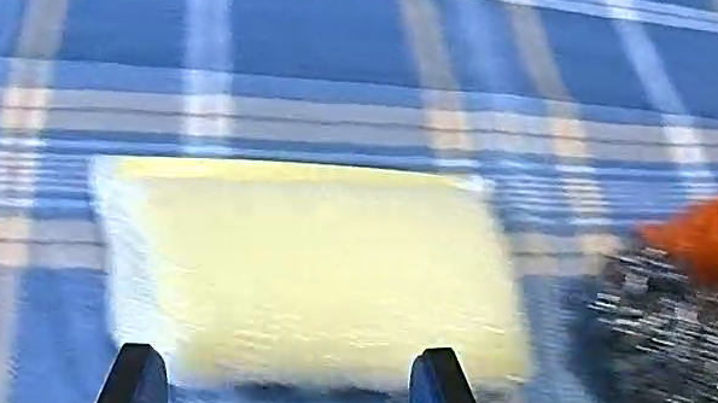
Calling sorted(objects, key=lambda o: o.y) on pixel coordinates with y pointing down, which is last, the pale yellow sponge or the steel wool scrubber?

the steel wool scrubber

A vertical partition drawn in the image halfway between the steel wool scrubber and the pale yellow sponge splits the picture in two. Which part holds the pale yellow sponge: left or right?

left

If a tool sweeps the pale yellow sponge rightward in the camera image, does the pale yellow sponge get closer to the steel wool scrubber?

yes

